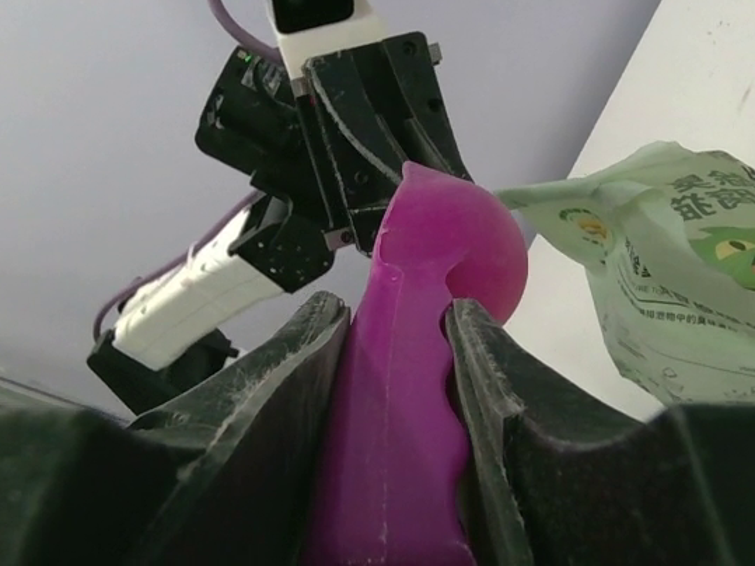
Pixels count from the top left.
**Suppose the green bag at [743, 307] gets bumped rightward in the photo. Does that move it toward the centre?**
no

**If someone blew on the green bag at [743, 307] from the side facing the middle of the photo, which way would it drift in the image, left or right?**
right

